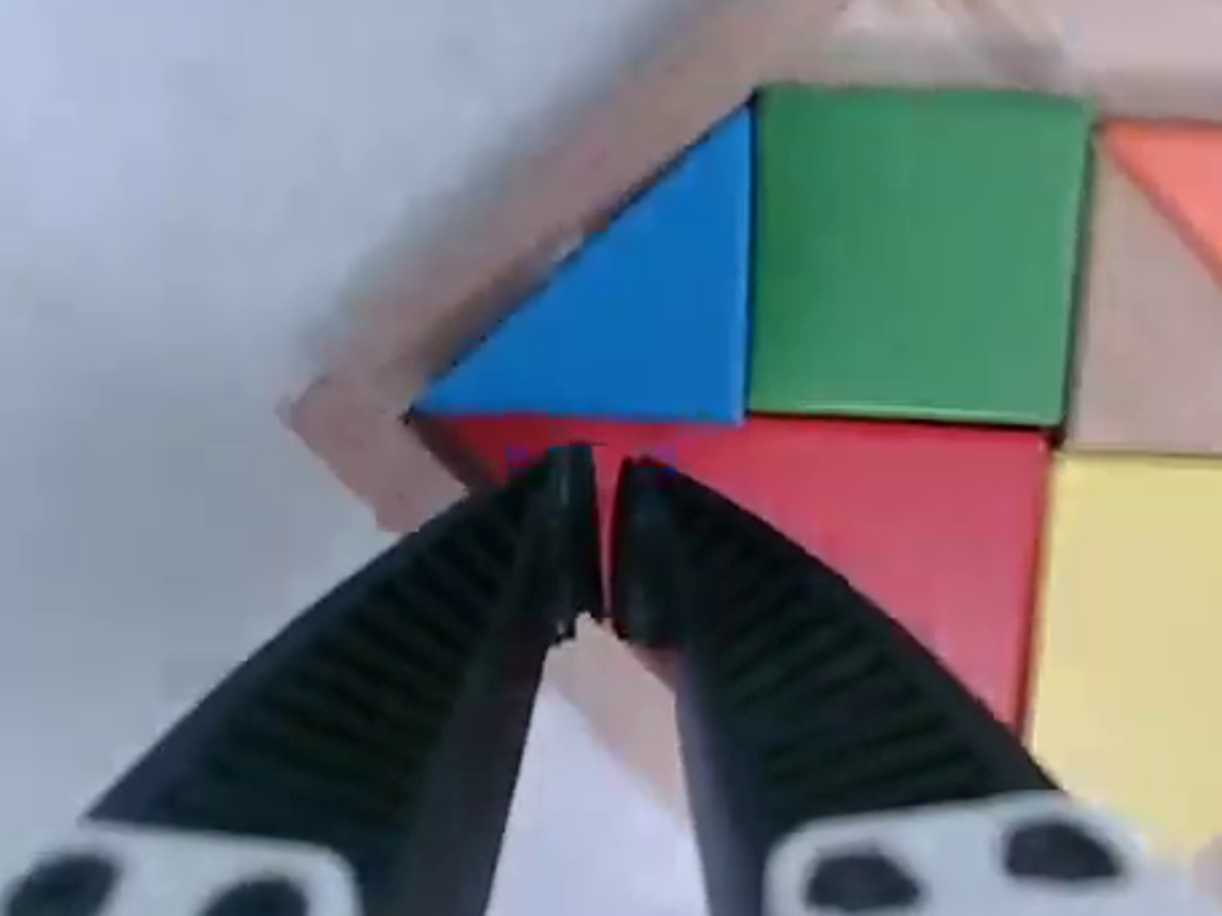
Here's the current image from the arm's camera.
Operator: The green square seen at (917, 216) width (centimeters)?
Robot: Looks like 3.3 cm.
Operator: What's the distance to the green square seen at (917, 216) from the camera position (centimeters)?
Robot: The camera is 12.6 cm from the green square seen at (917, 216).
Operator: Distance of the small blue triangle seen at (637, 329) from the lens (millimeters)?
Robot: About 129 mm.
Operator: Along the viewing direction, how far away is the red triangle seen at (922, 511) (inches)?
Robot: The red triangle seen at (922, 511) sits about 5.2 in away.
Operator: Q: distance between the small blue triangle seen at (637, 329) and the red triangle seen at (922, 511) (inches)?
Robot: ~1.5 in
